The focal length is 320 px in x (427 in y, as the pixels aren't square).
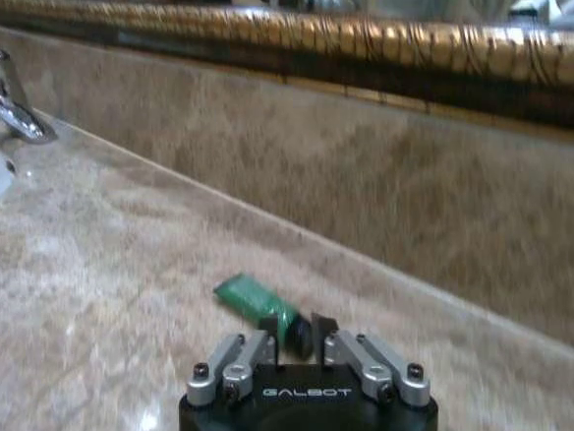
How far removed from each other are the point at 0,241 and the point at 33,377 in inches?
7.74

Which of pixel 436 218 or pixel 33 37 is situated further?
pixel 33 37

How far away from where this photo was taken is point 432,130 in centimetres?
27.7

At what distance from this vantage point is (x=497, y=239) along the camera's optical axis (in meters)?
0.271

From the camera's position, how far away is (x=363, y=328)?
27.9 cm

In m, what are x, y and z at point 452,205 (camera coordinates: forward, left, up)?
(0.284, -0.146, 0.007)

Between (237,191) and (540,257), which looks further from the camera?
(237,191)

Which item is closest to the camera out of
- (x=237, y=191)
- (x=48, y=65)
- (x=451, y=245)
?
(x=451, y=245)

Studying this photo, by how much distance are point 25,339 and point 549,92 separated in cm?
42.5

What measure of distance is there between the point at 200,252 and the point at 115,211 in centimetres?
14.4

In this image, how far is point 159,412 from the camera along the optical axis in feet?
0.717

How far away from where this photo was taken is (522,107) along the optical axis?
23.6 cm

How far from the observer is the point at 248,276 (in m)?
0.304

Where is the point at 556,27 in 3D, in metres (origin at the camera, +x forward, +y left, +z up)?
(0.214, -0.176, 0.092)

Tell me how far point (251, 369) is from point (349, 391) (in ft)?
0.133

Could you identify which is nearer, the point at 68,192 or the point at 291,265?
the point at 291,265

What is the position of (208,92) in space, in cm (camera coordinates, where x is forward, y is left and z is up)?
(40.9, 10.0, 11.8)

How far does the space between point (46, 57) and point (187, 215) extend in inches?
18.91

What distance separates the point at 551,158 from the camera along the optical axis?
0.780 ft

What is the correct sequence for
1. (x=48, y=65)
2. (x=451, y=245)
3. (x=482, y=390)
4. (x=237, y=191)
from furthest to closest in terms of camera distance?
(x=48, y=65)
(x=237, y=191)
(x=451, y=245)
(x=482, y=390)

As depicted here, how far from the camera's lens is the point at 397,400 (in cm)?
12.3

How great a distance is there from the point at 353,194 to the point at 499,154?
12.9 cm

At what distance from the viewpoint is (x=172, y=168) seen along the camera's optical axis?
49.5 cm
